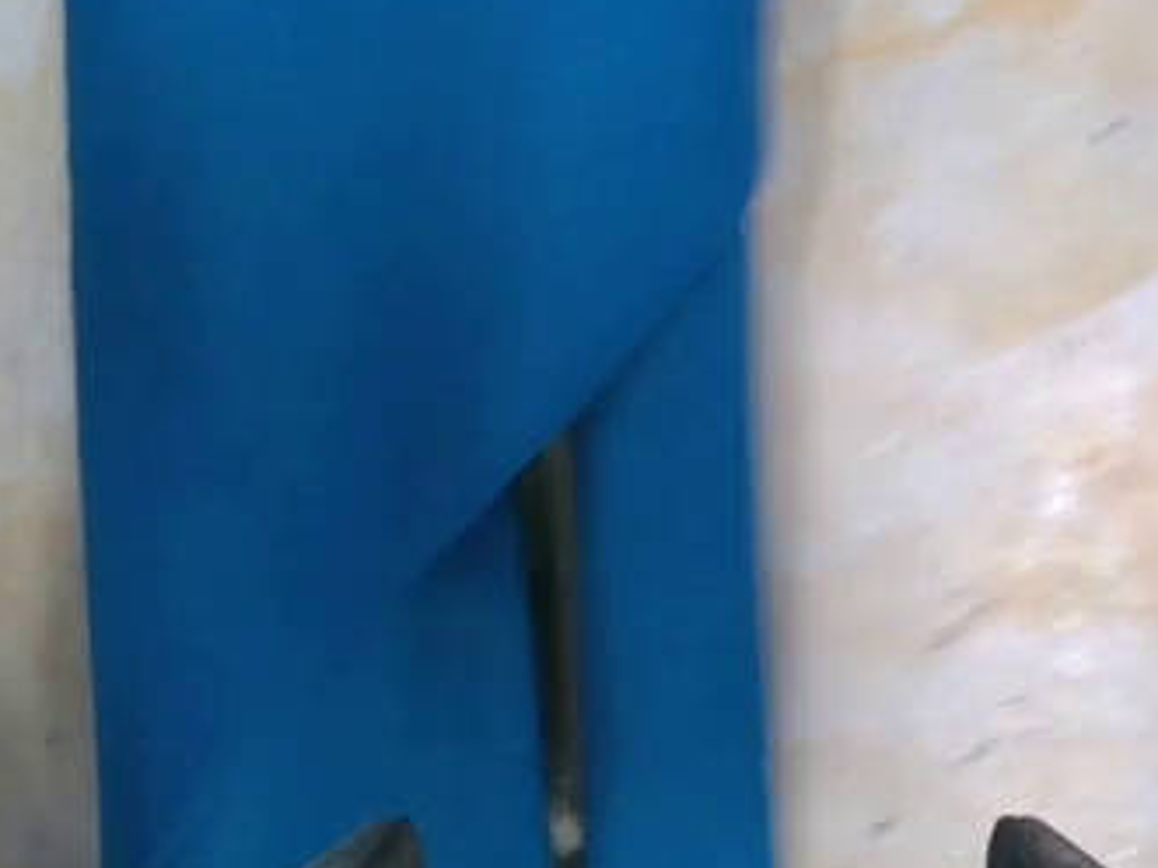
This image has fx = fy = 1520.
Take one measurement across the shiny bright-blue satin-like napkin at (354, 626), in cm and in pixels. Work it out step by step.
Physical size ≈ 8.7 cm
Endpoints: (92, 626), (760, 626)
Size in the image = 760 − 92 = 668 px
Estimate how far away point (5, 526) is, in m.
0.21
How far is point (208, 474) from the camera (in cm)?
18.3
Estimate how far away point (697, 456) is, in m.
0.19
